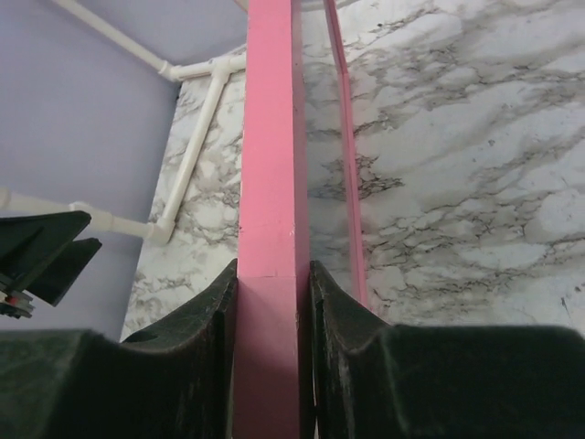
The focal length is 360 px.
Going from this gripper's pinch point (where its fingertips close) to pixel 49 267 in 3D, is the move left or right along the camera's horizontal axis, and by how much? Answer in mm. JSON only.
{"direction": "left", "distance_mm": 247}

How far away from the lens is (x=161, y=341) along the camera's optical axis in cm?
7.0

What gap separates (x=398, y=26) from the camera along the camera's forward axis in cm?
51.3

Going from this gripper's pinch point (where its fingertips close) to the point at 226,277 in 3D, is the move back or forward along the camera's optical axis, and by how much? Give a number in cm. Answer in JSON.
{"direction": "back", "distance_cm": 2.6}

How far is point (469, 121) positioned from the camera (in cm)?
41.4

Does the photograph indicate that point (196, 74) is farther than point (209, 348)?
Yes

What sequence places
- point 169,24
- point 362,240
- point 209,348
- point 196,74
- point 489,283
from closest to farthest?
point 209,348
point 489,283
point 362,240
point 169,24
point 196,74

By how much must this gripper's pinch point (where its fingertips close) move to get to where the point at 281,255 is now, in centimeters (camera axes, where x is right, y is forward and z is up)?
(0.1, -3.2, 0.9)

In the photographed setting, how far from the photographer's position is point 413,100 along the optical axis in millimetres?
462

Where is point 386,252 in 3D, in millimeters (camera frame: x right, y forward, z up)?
(109, 430, -37)

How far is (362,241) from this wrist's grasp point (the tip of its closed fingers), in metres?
0.311

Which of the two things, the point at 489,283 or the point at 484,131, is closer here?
the point at 489,283

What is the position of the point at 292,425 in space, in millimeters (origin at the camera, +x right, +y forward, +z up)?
(-1, 101, -58)

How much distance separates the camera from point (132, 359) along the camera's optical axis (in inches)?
1.71

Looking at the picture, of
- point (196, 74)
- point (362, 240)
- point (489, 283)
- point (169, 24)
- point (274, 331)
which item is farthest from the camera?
point (196, 74)

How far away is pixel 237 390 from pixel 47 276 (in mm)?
349

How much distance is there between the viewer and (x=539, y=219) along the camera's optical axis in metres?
0.346

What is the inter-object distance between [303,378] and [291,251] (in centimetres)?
3.9

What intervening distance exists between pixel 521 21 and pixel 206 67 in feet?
1.861

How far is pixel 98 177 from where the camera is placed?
0.728m

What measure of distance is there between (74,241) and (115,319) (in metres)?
0.430

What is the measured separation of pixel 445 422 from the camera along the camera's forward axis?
0.029 meters

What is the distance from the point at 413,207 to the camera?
425 millimetres

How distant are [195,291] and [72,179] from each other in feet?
1.116

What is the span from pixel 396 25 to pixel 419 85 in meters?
0.120

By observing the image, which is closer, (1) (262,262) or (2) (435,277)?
(1) (262,262)

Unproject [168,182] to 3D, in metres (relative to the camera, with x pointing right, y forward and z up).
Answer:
(-0.265, 0.748, 0.083)
